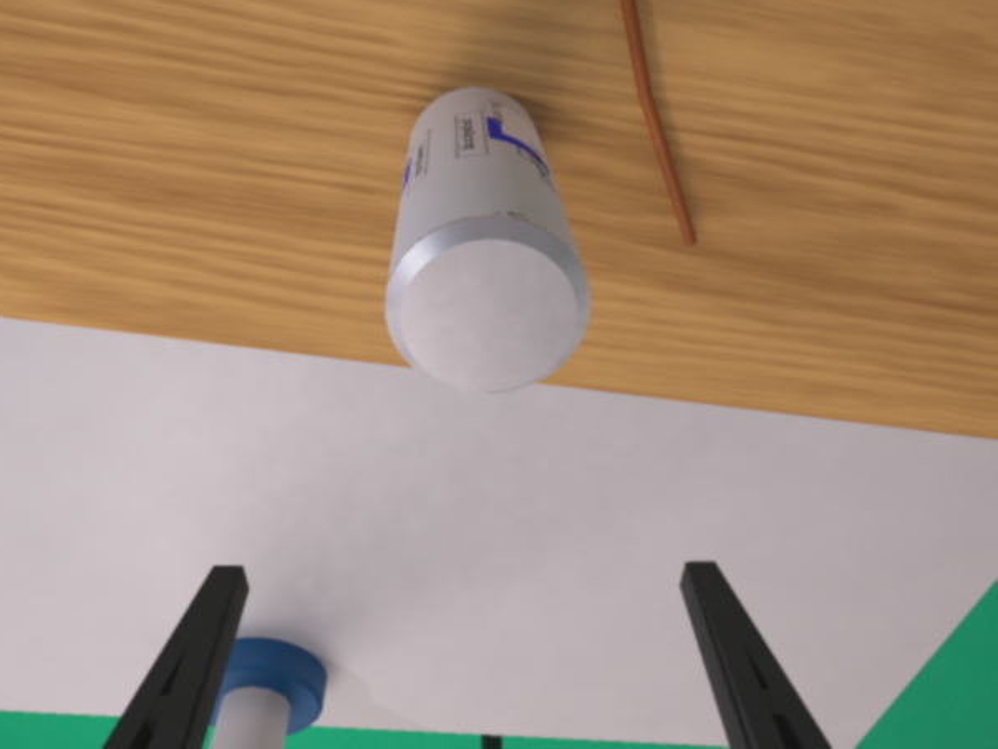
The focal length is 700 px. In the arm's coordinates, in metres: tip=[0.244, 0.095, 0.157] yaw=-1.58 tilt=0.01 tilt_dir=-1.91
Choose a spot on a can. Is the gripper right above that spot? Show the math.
Can: at (483, 251)
Going straight down, the gripper lands at: (459, 309)
Gap right in the picture ≈ 0.006 m
Gap up in the picture ≈ 0.016 m
Picture right, in the arm's axes = (cos(yaw), sin(yaw)) = (cos(-1.58), sin(-1.58)) = (-0.009, -1.000)
Picture up, in the arm's axes = (-sin(yaw), cos(yaw)) = (1.000, -0.009)
Move = gap right * picture right + gap up * picture up = 0.006 * (-0.009, -1.000) + 0.016 * (1.000, -0.009) = (0.016, -0.006) m
Target = tip + move = (0.244, 0.095) + (0.016, -0.006) = (0.260, 0.089) m
Distance to move = sqrt(0.016^2 + (-0.006)^2) = 0.017 m
Lined up (within 0.02 m)? 0.017 < 0.02, so yes
